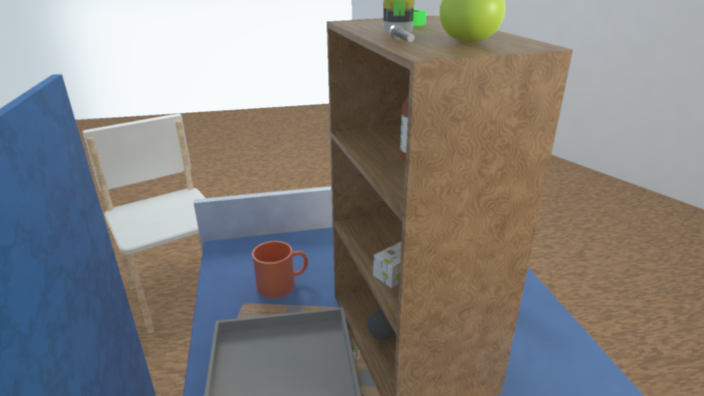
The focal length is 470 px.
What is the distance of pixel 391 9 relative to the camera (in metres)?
0.66

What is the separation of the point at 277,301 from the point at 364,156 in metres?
0.46

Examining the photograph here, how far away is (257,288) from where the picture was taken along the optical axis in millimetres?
1081

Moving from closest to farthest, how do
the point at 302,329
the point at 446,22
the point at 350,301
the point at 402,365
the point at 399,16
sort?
the point at 446,22, the point at 399,16, the point at 402,365, the point at 302,329, the point at 350,301

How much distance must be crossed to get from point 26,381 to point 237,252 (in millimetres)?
544

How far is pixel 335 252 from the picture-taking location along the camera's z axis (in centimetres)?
100.6

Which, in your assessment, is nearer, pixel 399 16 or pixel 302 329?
pixel 399 16

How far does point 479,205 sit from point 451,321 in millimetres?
195

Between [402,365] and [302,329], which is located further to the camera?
[302,329]

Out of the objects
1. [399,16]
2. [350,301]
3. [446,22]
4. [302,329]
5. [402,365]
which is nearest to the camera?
[446,22]

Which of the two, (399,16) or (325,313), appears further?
(325,313)

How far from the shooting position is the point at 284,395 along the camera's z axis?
832 mm

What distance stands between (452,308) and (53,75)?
96.1 centimetres

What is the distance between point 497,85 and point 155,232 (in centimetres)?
181.7

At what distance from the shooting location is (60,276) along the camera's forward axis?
0.93 meters

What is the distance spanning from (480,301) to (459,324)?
48mm

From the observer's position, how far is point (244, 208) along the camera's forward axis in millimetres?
1276

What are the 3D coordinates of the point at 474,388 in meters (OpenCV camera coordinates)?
(0.208, 0.325, 0.801)

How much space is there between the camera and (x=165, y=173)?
229.1 centimetres

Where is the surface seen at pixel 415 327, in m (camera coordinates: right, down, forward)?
(0.093, 0.189, 0.687)

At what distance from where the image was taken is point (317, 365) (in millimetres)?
892

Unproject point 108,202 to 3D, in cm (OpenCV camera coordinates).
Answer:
(-112.7, 2.1, 217.7)

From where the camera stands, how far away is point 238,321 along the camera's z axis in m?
0.96
